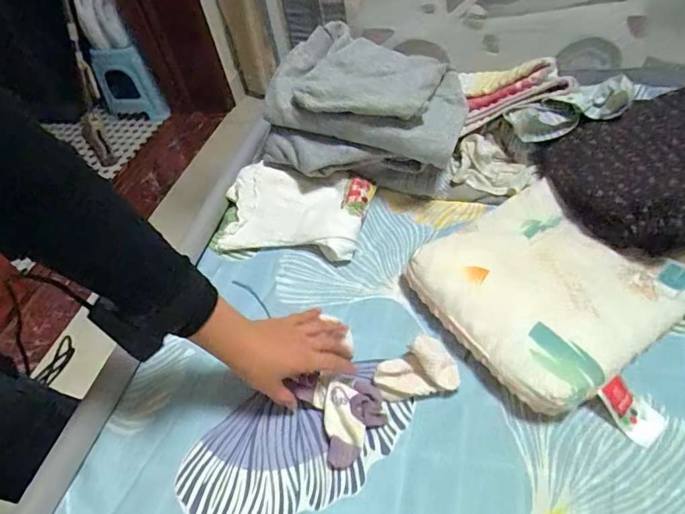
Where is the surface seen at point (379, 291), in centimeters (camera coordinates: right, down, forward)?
(5.2, 4.9, 62.4)

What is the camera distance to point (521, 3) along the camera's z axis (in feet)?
5.128

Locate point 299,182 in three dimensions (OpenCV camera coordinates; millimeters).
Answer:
(-65, -114, 680)

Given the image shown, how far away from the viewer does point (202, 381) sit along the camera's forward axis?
54.4 centimetres

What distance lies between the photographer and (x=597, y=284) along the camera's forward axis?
0.540 m

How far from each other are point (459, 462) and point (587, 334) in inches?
7.88

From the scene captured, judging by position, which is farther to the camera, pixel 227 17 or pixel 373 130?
pixel 227 17

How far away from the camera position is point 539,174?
2.241ft

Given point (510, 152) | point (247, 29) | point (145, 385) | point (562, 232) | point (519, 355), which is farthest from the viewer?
point (247, 29)

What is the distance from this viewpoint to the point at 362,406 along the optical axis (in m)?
0.500

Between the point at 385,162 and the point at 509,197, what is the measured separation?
7.63 inches

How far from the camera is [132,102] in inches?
75.64

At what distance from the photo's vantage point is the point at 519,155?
695mm

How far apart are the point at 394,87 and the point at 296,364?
1.310ft

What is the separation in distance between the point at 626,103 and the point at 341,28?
1.408 ft

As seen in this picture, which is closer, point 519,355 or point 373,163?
point 519,355

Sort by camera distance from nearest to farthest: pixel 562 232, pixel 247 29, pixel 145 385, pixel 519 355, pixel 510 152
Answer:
pixel 519 355
pixel 145 385
pixel 562 232
pixel 510 152
pixel 247 29

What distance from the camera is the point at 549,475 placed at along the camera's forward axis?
0.458 meters

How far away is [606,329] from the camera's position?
501 mm

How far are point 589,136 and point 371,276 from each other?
371 mm

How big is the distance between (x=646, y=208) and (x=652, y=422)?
0.243 m

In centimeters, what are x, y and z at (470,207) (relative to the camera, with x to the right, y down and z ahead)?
(20.0, -7.7, 69.5)

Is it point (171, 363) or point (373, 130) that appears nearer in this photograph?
point (171, 363)
